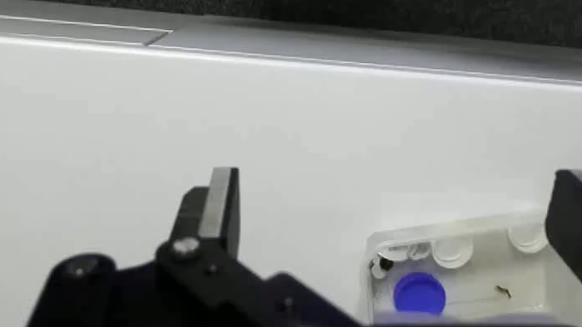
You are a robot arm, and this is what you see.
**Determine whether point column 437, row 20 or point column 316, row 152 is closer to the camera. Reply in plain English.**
That's point column 316, row 152.

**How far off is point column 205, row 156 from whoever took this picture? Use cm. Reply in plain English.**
The camera is 42.7 centimetres from point column 205, row 156.

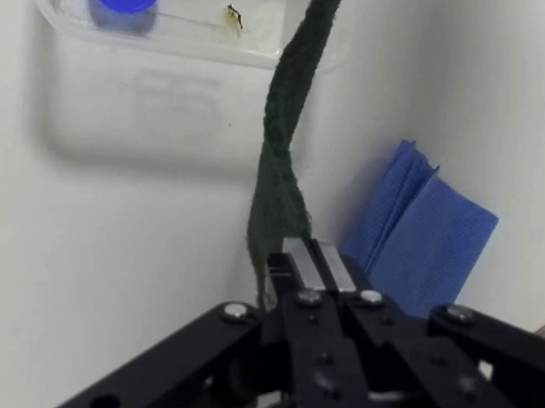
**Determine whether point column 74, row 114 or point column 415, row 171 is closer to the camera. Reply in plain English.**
That's point column 74, row 114.

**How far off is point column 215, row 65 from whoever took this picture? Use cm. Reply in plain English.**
The camera is 33.0 centimetres from point column 215, row 65.

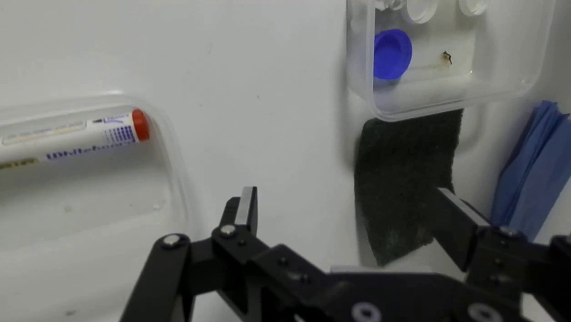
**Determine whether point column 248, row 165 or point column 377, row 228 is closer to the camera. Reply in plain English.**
That's point column 248, row 165.

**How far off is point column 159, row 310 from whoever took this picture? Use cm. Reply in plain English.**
The camera is 8.0 centimetres from point column 159, row 310.

